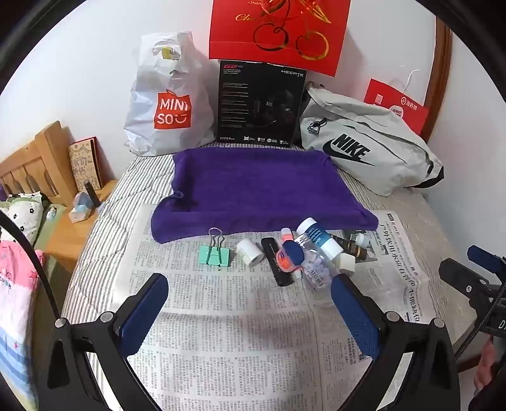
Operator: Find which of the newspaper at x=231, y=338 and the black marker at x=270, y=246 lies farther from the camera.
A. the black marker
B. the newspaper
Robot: A
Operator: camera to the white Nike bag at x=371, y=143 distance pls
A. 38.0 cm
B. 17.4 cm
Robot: A
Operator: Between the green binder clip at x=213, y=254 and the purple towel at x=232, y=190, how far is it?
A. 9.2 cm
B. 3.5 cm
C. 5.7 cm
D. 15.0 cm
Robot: D
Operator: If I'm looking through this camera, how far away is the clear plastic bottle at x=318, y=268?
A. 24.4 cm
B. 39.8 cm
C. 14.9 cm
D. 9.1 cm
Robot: A
